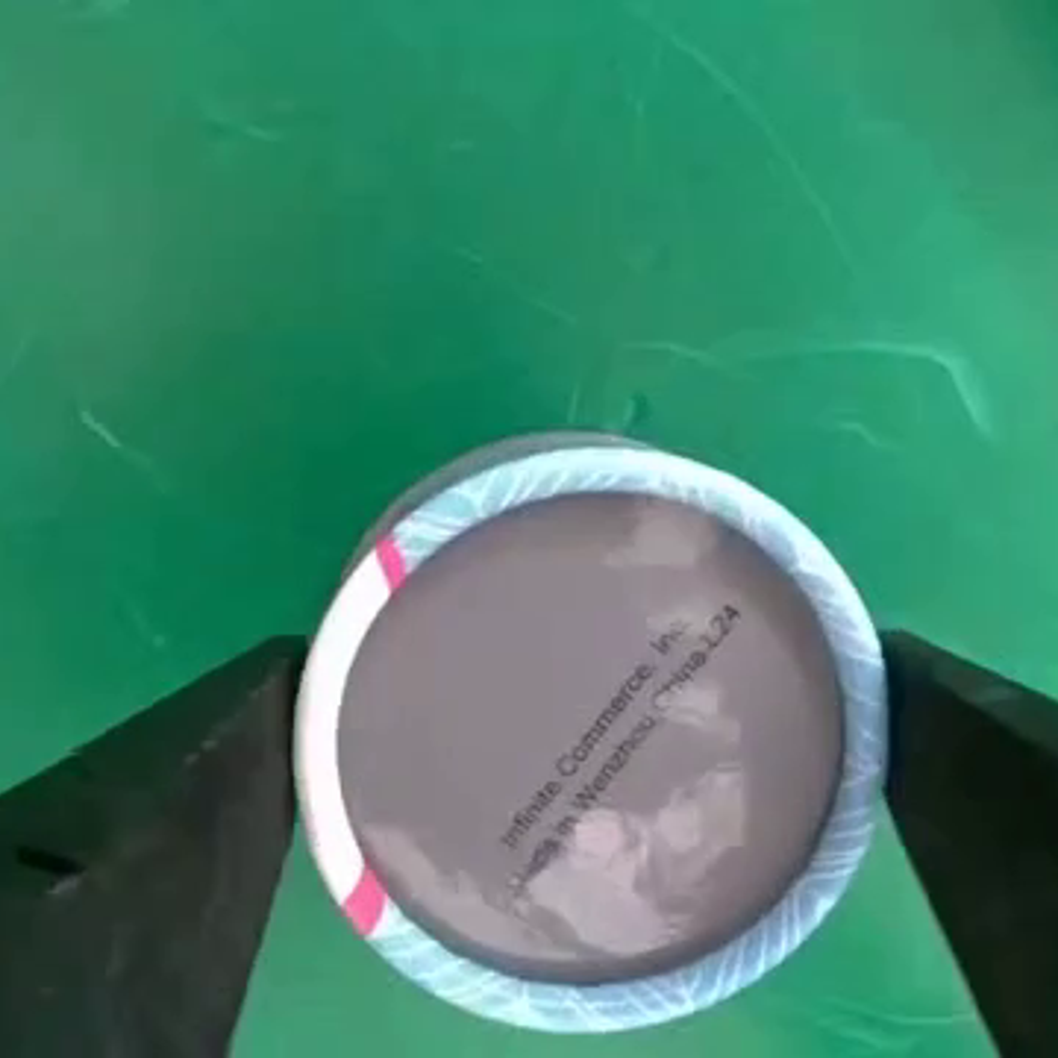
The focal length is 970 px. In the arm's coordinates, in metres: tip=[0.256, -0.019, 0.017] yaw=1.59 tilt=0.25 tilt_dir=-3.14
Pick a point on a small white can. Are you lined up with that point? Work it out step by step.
Small white can: at (589, 745)
Going straight down, the gripper lands at: (616, 694)
Error right in the picture ≈ -0.004 m
Error up in the picture ≈ -0.001 m
Picture right, in the arm's axes = (cos(yaw), sin(yaw)) = (cos(1.59), sin(1.59)) = (-0.019, 1.000)
Picture up, in the arm's axes = (-sin(yaw), cos(yaw)) = (-1.000, -0.019)
Move = error right × picture right + error up × picture up = -0.004 × (-0.019, 1.000) + (-0.001) × (-1.000, -0.019) = (0.001, -0.004) m
New position = tip + move = (0.256, -0.019) + (0.001, -0.004) = (0.257, -0.023) m
Distance to move = √(0.001² + (-0.004)²) = 0.004 m
Lined up (within 0.02 m)? 0.004 < 0.02, so yes
